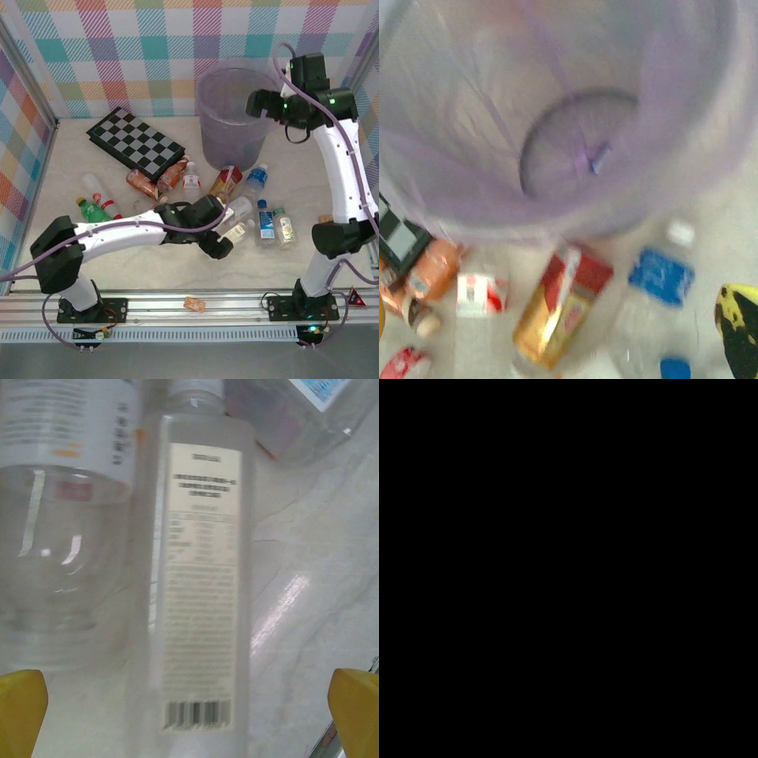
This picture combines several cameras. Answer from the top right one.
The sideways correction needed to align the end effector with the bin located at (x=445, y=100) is 10.2 centimeters to the left.
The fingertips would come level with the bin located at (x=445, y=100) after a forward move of 27.1 centimeters.
